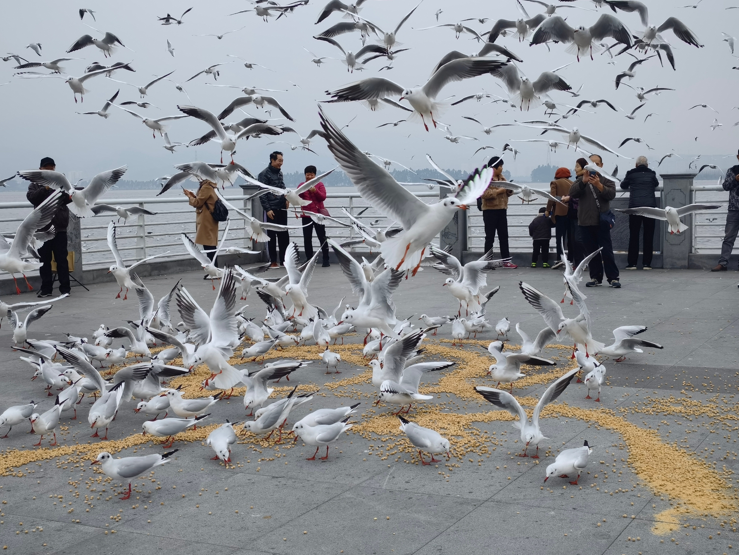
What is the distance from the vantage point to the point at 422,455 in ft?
16.3

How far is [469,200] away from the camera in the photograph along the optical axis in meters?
5.30

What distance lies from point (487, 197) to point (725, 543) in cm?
1230

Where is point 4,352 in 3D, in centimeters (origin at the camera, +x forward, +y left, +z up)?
(866, 415, -86)

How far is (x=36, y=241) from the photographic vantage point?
444 inches

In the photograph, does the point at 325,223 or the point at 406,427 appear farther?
the point at 325,223

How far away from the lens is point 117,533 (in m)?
3.94

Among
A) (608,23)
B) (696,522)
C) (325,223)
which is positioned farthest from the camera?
(325,223)

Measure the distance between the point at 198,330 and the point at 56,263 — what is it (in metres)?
7.58

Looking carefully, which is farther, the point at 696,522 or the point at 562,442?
the point at 562,442

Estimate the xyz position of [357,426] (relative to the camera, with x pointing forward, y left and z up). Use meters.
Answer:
(5.68, 0.09, -1.11)

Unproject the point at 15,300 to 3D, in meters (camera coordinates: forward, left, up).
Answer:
(12.76, 5.93, -0.38)

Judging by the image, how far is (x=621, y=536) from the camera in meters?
3.68

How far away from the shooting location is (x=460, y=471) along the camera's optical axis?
4715 mm

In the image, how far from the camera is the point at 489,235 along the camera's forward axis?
15870 mm

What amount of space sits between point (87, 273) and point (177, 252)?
3.20m

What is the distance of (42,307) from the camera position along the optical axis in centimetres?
936

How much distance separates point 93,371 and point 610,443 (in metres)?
3.89

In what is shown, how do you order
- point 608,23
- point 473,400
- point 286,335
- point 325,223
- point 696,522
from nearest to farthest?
point 696,522 → point 473,400 → point 286,335 → point 608,23 → point 325,223

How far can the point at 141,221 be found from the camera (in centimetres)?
1670

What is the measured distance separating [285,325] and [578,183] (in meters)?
6.33

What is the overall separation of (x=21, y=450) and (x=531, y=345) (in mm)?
4435

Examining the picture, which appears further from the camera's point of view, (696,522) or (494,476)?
(494,476)
